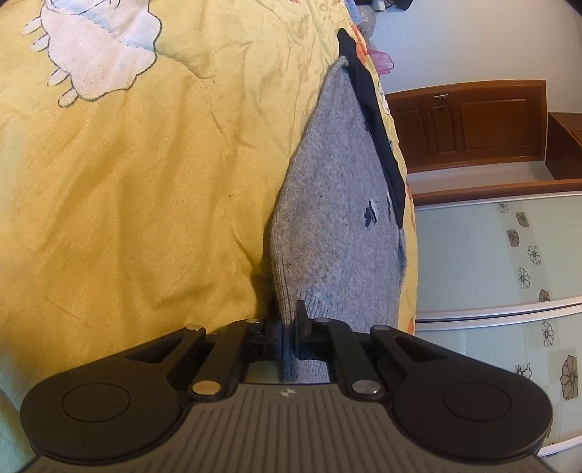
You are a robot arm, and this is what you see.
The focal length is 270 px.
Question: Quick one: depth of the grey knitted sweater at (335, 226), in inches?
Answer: 8.9

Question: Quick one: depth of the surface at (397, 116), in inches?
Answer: 86.2

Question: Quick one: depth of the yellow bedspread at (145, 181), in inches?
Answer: 3.4

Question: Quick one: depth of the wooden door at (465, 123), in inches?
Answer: 77.9

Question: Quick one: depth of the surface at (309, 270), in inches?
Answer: 6.9

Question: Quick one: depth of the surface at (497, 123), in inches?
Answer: 71.8

